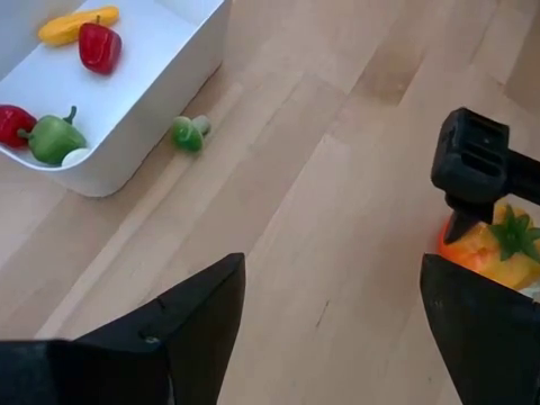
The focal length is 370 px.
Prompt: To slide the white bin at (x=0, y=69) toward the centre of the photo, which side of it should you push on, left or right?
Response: Left.

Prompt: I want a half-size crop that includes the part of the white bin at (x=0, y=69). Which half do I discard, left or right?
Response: Right.

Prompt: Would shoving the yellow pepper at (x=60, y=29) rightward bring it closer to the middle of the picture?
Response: Yes.

